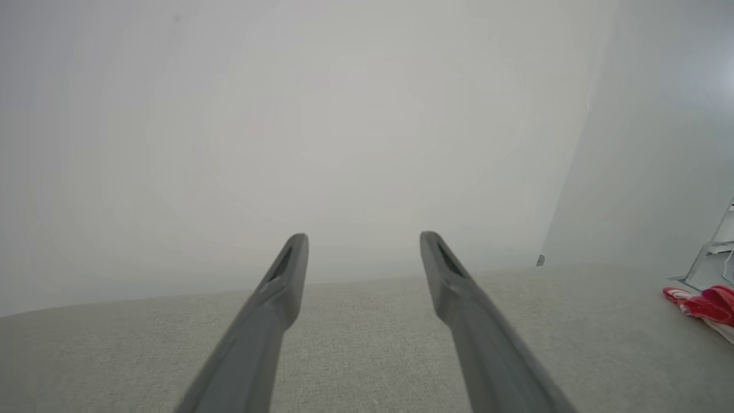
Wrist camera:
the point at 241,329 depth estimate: 6 cm
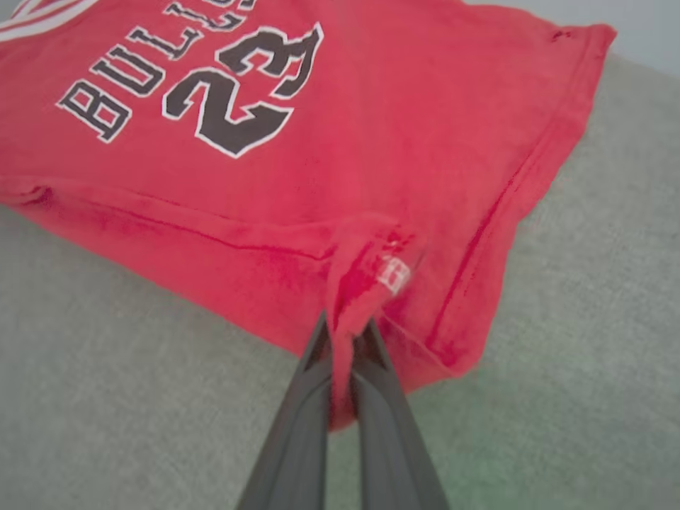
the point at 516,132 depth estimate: 18 cm
